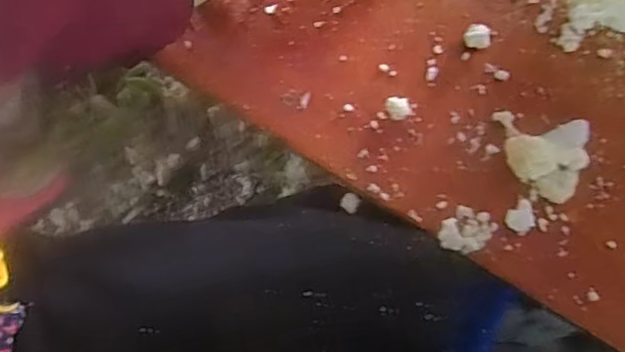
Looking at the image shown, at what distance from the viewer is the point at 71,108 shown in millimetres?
701

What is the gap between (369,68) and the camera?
1.199ft

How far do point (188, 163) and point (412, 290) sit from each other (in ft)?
1.47

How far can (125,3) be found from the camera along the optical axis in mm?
301

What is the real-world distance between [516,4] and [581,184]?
12.4 cm

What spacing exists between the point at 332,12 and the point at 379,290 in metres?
0.18

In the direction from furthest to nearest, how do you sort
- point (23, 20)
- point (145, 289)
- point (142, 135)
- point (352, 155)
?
point (142, 135)
point (352, 155)
point (145, 289)
point (23, 20)

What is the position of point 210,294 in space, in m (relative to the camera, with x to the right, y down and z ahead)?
(-0.056, 0.065, 0.318)

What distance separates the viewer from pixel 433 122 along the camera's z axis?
1.183ft

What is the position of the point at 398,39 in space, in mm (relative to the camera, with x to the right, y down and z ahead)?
(55, -88, 370)

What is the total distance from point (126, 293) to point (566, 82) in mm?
296

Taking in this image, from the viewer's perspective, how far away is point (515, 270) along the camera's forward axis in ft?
1.13

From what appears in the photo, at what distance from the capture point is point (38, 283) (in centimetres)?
30.0

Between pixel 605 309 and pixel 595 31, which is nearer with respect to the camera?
pixel 605 309

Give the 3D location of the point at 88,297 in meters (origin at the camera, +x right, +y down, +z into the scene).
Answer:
(-0.119, 0.065, 0.306)

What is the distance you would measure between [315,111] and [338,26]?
0.06 m

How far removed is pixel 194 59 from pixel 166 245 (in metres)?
0.12

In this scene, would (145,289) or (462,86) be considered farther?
(462,86)

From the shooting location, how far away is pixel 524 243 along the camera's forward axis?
349 mm

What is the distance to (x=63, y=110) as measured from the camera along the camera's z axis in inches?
27.51

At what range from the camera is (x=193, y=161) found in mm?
709

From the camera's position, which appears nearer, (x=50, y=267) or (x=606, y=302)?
(x=50, y=267)

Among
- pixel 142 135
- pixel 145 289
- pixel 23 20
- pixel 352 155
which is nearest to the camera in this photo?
pixel 23 20
